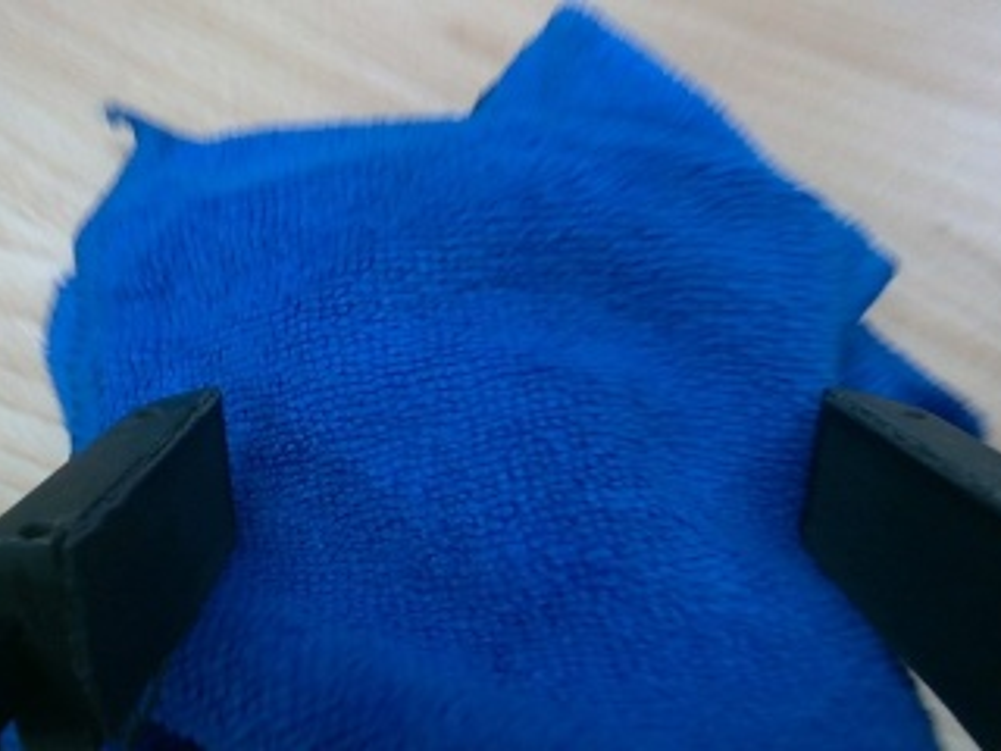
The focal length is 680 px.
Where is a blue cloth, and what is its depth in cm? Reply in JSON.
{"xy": [511, 305], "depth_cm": 9.9}
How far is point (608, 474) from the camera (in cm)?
9.1
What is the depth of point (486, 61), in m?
0.16
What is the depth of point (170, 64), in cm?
15.8
